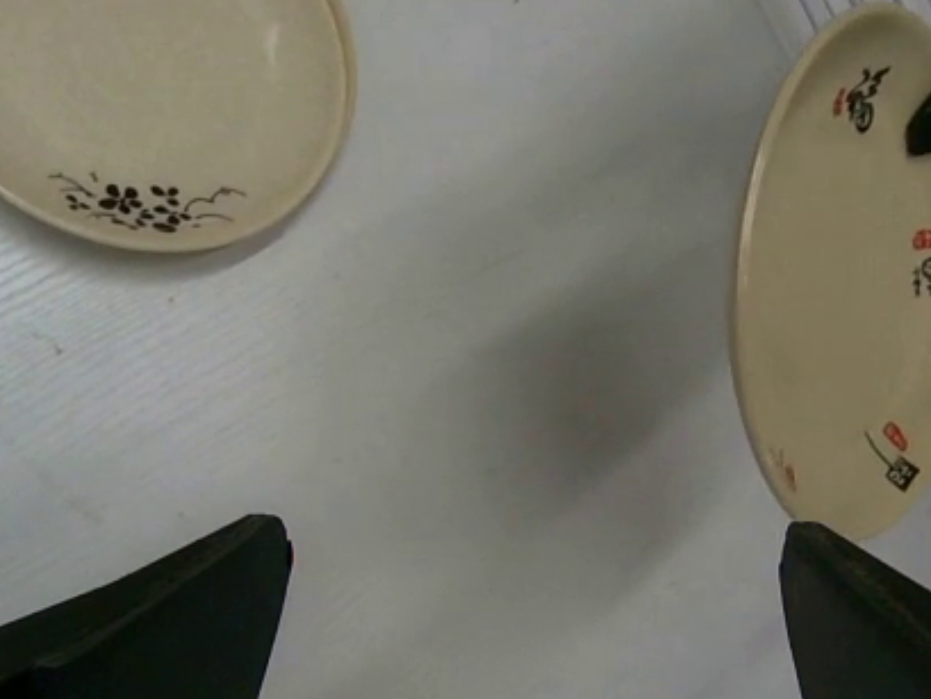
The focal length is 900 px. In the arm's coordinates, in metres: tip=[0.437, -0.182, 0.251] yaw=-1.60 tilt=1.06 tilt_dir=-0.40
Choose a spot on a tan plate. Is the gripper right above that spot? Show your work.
Tan plate: pixel (135, 71)
Going straight down, the gripper lands at: (227, 514)
Gap right in the image ≈ -0.040 m
Gap up in the image ≈ 0.164 m
Image right, in the arm's axes = (cos(yaw), sin(yaw)) = (cos(-1.60), sin(-1.60)) = (-0.029, -1.000)
Image up, in the arm's axes = (-sin(yaw), cos(yaw)) = (1.000, -0.029)
Move = gap right × image right + gap up × image up = -0.040 × (-0.029, -1.000) + 0.164 × (1.000, -0.029) = (0.165, 0.035) m
Goal = tip + move = (0.437, -0.182) + (0.165, 0.035) = (0.602, -0.147) m
Distance to move = √(0.165² + 0.035²) = 0.169 m
Lined up (within 0.02 m)? 0.169 ≥ 0.02, so no
